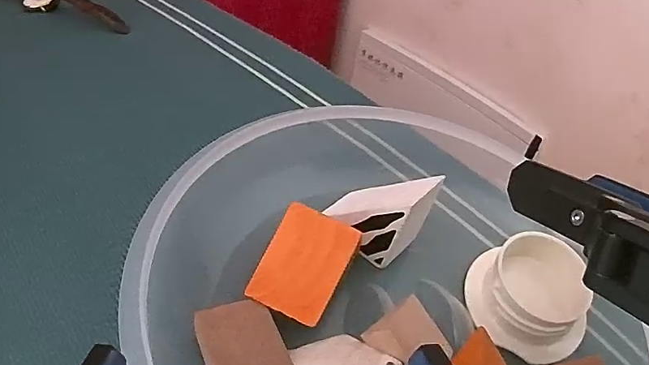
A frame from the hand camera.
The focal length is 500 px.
<question>Could you work out the distance between the translucent round plastic bowl at x=202, y=237 and the orange rectangular block at x=310, y=251? Answer in centimeters.</question>
<answer>4.5 cm</answer>
<question>Check whether the width of the orange rectangular block at x=310, y=251 is under 4 cm. (yes/no)</question>
<answer>Yes</answer>
